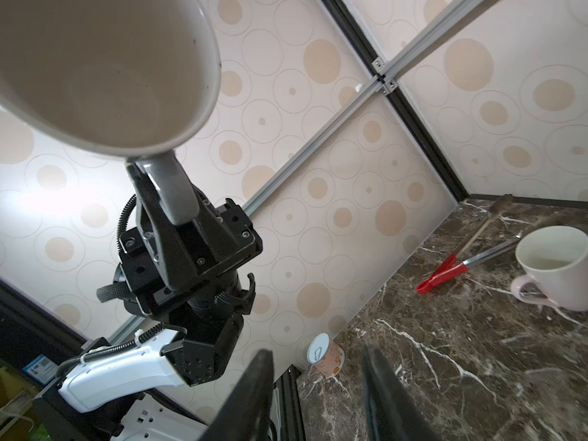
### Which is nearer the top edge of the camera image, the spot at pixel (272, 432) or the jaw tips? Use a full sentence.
The jaw tips are closer to the top edge than the spot at pixel (272, 432).

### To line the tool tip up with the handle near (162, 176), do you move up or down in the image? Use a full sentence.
Aiming the end effector at the handle near (162, 176) requires, in the camera image, a move up.

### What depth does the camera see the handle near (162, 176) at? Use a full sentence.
Relative to the camera, the handle near (162, 176) sits at a depth of 5.6 inches.

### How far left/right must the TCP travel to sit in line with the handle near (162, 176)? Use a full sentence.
Measured sideways from the fingers, the position of the handle near (162, 176) is 3.5 inches left.

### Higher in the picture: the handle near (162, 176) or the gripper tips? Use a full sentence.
The handle near (162, 176) is higher in the picture.

